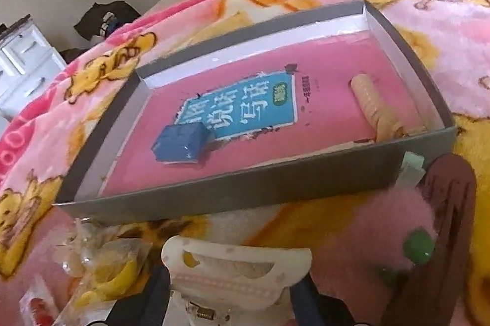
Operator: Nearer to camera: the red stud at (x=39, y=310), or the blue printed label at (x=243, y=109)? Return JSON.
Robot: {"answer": "red stud"}
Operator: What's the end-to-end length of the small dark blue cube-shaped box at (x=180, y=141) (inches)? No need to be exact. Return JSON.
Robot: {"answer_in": 2}
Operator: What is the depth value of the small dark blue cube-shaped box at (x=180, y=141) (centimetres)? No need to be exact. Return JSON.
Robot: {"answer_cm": 23}
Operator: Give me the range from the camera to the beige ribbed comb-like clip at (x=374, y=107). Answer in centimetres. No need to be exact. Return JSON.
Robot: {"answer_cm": 18}
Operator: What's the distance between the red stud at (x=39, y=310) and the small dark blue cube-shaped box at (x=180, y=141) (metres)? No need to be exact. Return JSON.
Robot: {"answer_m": 0.18}
